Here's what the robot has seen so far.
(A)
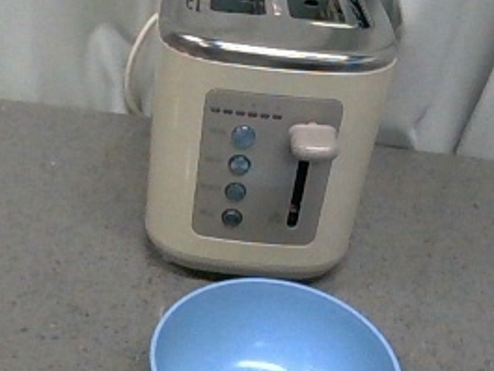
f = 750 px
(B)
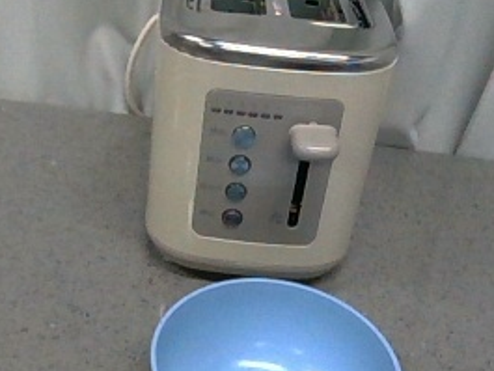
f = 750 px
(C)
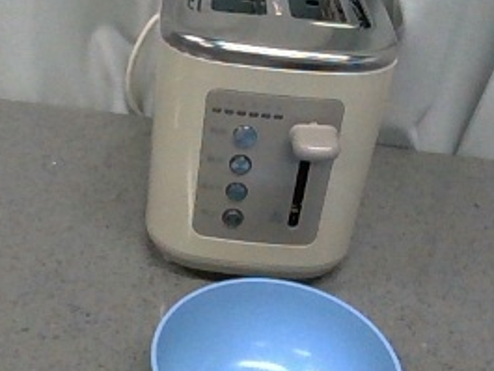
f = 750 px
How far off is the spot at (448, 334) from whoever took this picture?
The camera is 53.4 centimeters from the spot at (448, 334).
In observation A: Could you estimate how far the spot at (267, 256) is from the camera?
Around 52.2 centimeters.
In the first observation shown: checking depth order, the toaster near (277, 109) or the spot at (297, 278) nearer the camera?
Pretty sure it's the toaster near (277, 109).
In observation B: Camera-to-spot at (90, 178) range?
Roughly 64.4 centimeters.
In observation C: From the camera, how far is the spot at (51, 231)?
Estimated at 56.7 centimeters.
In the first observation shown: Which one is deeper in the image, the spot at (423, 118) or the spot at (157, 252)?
The spot at (423, 118) sits farther back.
